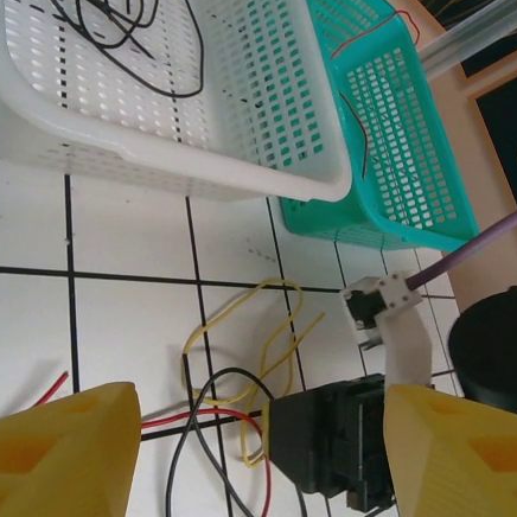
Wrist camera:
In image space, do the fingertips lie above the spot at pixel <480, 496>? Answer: yes
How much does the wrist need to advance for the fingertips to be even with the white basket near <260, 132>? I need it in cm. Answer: about 33.3 centimeters
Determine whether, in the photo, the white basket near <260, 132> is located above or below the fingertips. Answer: above
